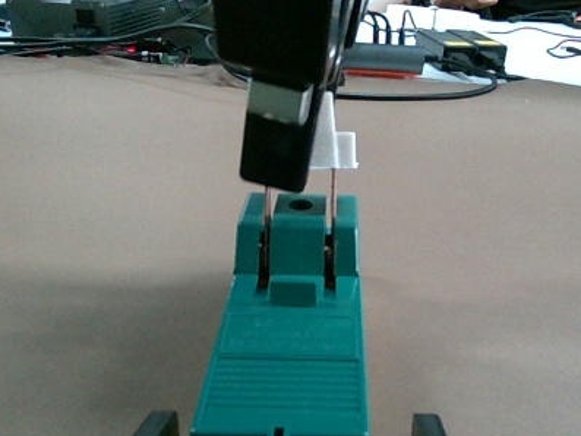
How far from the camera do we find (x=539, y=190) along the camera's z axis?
341mm

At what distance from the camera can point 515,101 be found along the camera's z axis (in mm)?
534

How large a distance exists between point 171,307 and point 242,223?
60 millimetres

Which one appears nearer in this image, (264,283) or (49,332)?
(264,283)

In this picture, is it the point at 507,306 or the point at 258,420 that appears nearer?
the point at 258,420

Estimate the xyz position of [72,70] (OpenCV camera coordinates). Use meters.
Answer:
(-0.217, -0.147, 0.599)

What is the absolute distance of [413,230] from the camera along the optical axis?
0.290 m

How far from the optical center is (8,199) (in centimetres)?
32.1

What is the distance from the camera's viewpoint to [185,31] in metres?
0.632

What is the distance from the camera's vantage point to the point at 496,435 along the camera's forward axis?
166 millimetres

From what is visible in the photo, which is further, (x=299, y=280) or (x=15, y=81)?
(x=15, y=81)

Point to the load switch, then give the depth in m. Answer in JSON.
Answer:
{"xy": [280, 389], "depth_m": 0.145}

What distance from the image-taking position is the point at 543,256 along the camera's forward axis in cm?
26.6

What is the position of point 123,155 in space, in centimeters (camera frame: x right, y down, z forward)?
(-10.7, -4.0, 38.2)

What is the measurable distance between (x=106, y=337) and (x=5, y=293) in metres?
0.056

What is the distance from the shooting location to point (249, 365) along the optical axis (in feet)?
0.501

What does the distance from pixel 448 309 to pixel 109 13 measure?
584mm

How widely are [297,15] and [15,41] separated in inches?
24.57
